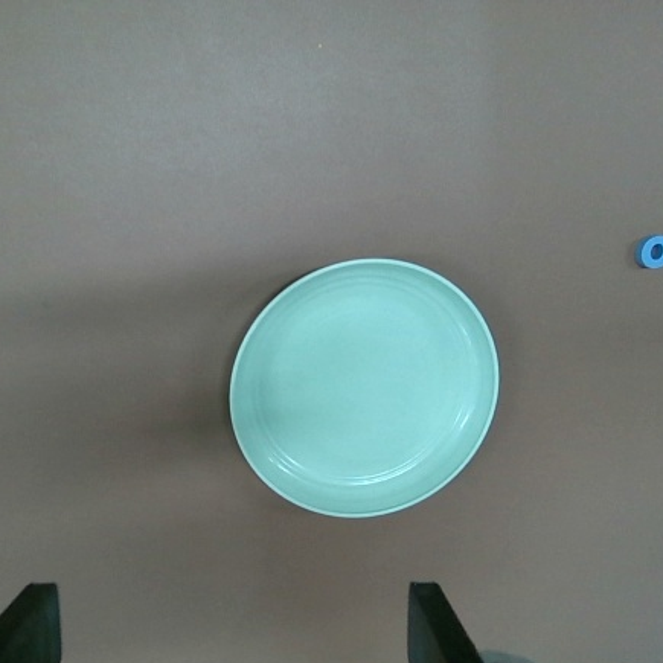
1. What left-right and up-down translation of the end effector aligns it with the green plate at (x=365, y=377), leaving depth alone? No need to be exact.
Relative to where the gripper currently aims, the green plate at (x=365, y=377) lies 3 inches right and 1 inch up.
2. Give the along-axis distance from the fingertip plane to the green plate at (x=365, y=377). No need to be exact.
Moving straight along its axis, the tool tip reaches the level of the green plate at (x=365, y=377) after 11 inches.
